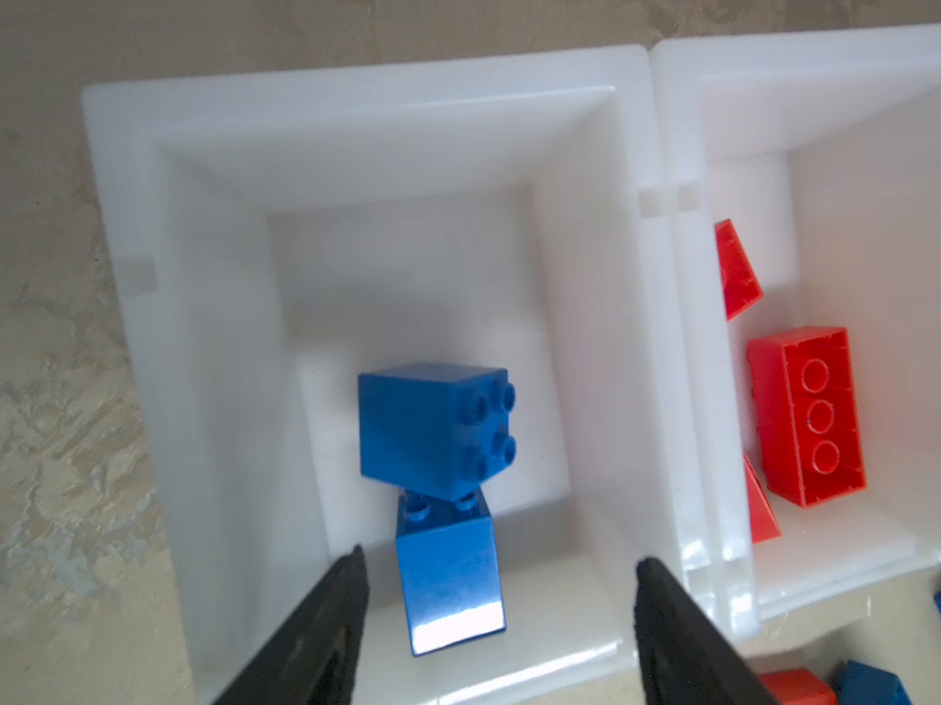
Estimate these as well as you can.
When laying out callouts, which side of the red lego @ (800, 364), left or right, is farther from the gripper?
Right.
Is the red lego @ (800, 364) most distant from the right or left edge of the photo?
Left.
